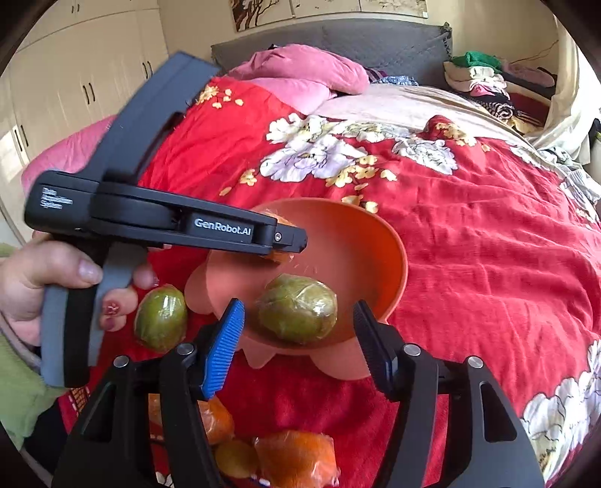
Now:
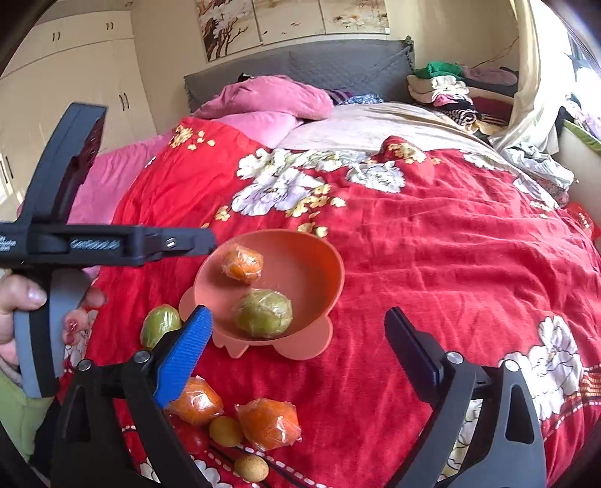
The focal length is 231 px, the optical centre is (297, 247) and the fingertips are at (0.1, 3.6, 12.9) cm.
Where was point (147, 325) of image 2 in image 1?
[142, 311]
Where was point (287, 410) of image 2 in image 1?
[325, 448]
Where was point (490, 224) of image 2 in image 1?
[548, 226]
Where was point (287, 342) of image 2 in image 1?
[330, 354]
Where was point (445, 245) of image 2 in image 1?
[510, 242]
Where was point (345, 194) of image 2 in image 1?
[396, 167]
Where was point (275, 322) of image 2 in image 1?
[316, 325]
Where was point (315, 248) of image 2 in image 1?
[368, 226]
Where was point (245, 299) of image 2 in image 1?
[276, 290]
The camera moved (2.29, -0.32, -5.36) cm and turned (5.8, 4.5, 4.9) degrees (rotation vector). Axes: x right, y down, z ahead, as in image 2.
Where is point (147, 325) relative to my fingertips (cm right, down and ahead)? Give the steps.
In image 1: (142, 311)
Lens distortion: too large to triangulate
Depth ≈ 17.8 cm
Right of the camera ≈ -14.5 cm
Down from the camera ≈ 7.5 cm
From the fingertips = (right, down, depth) - fingertips = (-14.5, 7.5, 17.8) - (0.1, 3.6, 12.9) = (-14.6, 3.9, 4.9) cm
Between the fingers? no
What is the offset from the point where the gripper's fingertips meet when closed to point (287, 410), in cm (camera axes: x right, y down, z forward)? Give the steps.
In image 1: (325, 448)
Lens distortion: too large to triangulate
Depth ≈ 12.2 cm
Right of the camera ≈ -0.6 cm
Down from the camera ≈ 10.6 cm
From the fingertips = (right, down, depth) - fingertips = (-0.6, 10.6, 12.2) - (0.1, 3.6, 12.9) = (-0.7, 7.0, -0.7) cm
Between the fingers? no
